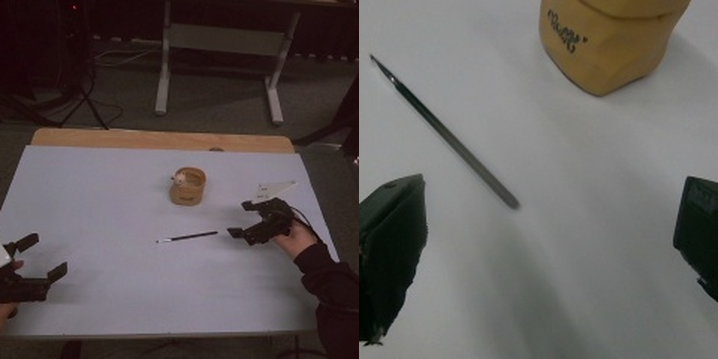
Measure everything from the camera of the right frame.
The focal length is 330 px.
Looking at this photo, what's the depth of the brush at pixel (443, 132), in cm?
19.3 centimeters
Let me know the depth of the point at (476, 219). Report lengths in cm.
17.1 centimeters
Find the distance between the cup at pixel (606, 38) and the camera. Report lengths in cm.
17.4 centimeters
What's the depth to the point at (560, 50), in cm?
20.5 centimeters
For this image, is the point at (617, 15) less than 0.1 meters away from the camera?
No
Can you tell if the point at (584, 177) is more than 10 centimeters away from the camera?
Yes
